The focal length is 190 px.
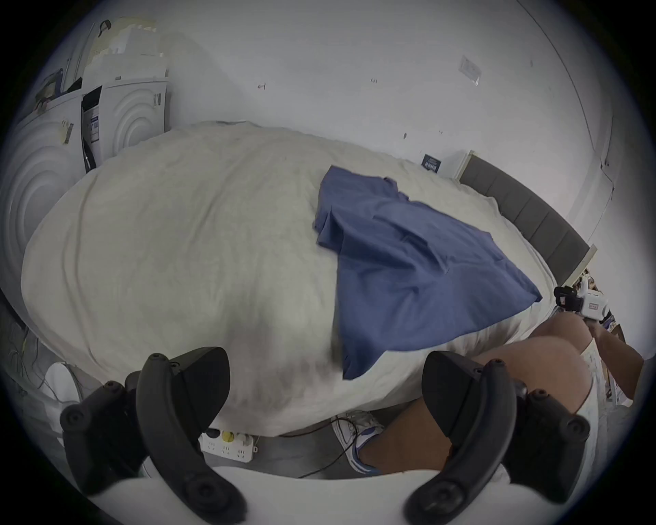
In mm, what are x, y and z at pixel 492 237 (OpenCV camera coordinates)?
(653, -103, 585)

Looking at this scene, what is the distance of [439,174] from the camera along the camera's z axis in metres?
1.314

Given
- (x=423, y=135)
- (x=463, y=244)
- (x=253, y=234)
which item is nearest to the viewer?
(x=253, y=234)

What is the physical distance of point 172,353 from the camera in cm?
12.5

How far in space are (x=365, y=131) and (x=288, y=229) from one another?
3.853 ft

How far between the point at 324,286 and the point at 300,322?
48mm

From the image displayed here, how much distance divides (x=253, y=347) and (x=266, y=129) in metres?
0.971

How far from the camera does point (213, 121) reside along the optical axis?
739mm

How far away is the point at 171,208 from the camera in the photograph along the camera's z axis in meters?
0.220

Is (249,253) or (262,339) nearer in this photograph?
(262,339)

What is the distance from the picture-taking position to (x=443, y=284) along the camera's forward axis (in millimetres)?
272

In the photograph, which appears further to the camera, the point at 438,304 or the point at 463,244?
the point at 463,244

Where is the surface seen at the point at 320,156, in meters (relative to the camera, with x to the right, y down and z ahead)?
(-0.026, -0.336, 0.554)

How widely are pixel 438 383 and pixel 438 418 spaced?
0.017 meters

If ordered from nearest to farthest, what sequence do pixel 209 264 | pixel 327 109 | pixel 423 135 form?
1. pixel 209 264
2. pixel 327 109
3. pixel 423 135

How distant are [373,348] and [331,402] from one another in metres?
0.078

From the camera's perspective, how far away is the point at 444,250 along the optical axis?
333mm

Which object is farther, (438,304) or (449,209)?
(449,209)

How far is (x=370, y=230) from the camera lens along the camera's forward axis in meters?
0.295

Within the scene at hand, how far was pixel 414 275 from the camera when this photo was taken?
0.830 ft

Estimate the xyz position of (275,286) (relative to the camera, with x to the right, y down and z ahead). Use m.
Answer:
(-0.053, 0.024, 0.191)

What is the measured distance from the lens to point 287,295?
18.9cm

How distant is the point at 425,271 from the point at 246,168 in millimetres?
396
